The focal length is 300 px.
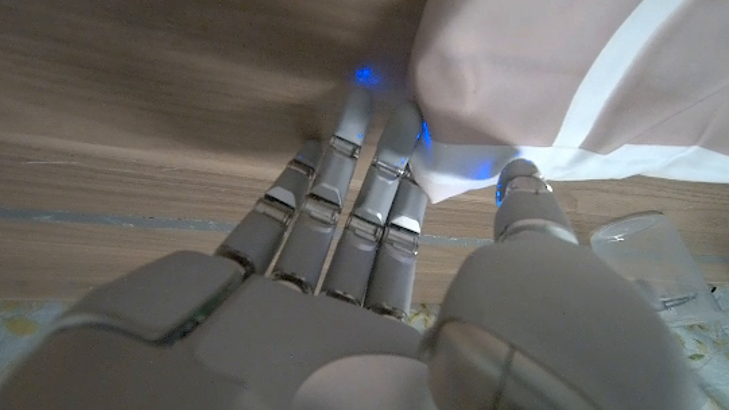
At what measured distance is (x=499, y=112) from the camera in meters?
0.124

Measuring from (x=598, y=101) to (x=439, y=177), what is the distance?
0.073 meters

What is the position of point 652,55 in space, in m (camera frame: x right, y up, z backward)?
(0.116, 0.055, -0.124)

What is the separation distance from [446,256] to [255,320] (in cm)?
32.0

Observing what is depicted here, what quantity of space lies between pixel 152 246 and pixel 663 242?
0.481 metres

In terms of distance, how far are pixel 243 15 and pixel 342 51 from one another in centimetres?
4.0

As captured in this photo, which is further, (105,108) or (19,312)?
(19,312)

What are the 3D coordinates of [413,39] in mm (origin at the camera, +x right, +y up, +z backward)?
(21, 64, -131)

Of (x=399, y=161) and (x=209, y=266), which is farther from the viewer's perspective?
(x=399, y=161)

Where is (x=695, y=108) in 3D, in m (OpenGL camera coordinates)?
(0.156, 0.041, -0.144)

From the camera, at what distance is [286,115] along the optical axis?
15.9cm

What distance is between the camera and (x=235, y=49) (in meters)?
0.129

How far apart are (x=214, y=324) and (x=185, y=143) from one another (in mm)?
142

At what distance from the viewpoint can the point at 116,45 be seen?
123 millimetres

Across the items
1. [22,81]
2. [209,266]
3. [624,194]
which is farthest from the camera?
[624,194]

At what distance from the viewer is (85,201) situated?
0.685 ft

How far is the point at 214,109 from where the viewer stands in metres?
0.153

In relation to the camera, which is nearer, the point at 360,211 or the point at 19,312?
the point at 360,211

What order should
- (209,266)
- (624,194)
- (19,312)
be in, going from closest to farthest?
(209,266), (624,194), (19,312)

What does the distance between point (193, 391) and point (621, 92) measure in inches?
6.94

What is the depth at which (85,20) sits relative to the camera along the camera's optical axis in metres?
0.116

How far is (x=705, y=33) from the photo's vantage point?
0.120m

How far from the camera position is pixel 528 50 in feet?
0.372
